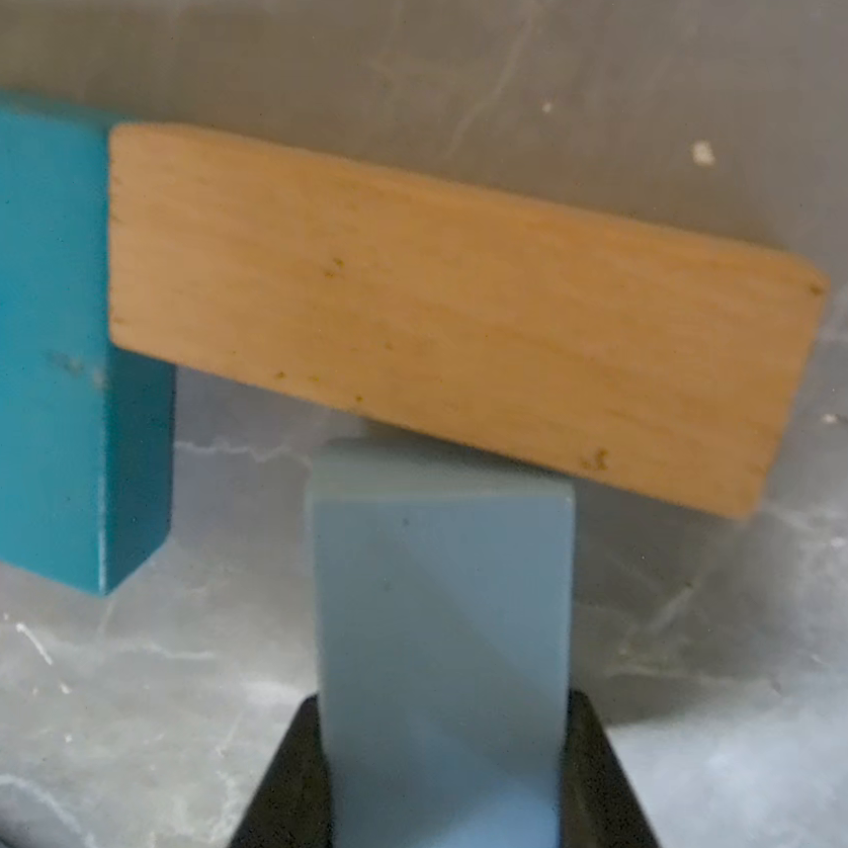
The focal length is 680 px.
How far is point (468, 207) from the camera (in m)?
0.07
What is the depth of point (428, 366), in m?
0.07
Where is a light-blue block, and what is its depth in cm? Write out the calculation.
Position in the image: (481, 680)
Edge pixels: (320, 692), (568, 692)
Size in pixels = 568 − 320 = 248 px
True size ≈ 2.9 cm
Depth = focal length × true size / size in pixels = 680 × 2.9 / 248 = 8.0 cm
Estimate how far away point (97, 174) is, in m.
0.08
